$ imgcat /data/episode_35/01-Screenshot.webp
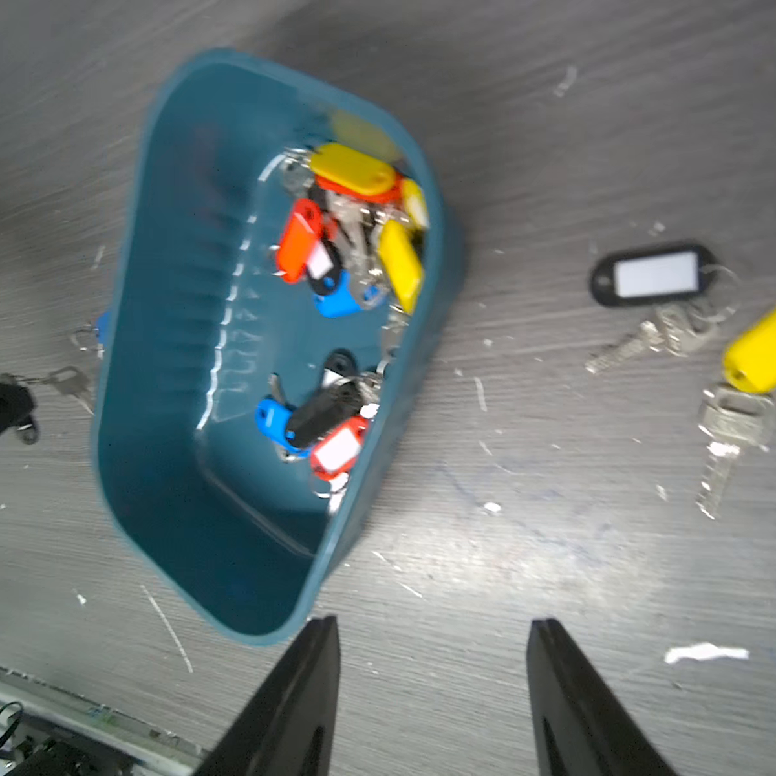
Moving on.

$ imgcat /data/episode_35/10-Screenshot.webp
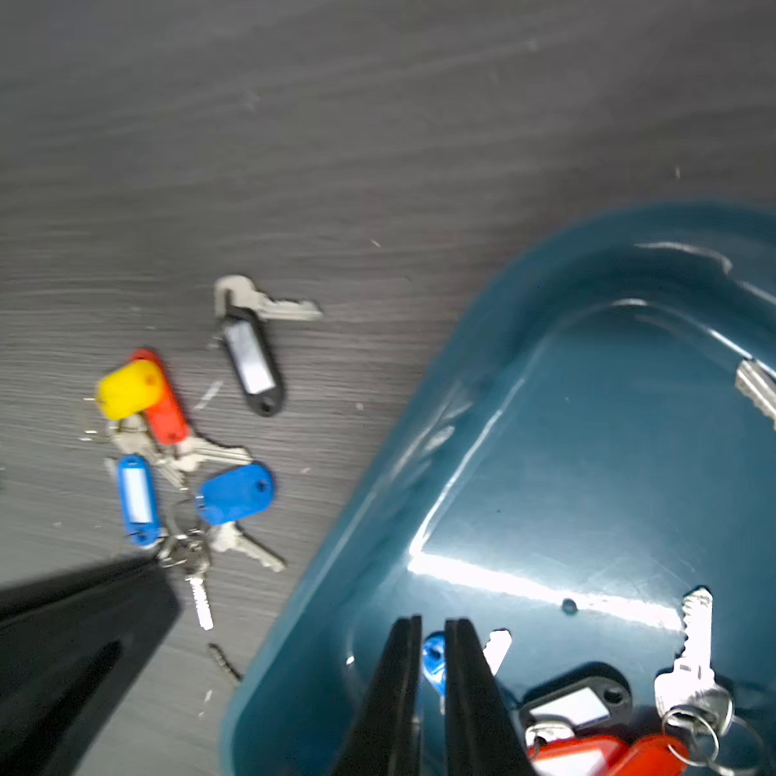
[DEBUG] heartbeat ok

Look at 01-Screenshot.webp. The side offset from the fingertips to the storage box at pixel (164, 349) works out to 0.168 meters to the left.
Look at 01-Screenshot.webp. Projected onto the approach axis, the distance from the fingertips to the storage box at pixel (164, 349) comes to 0.174 meters.
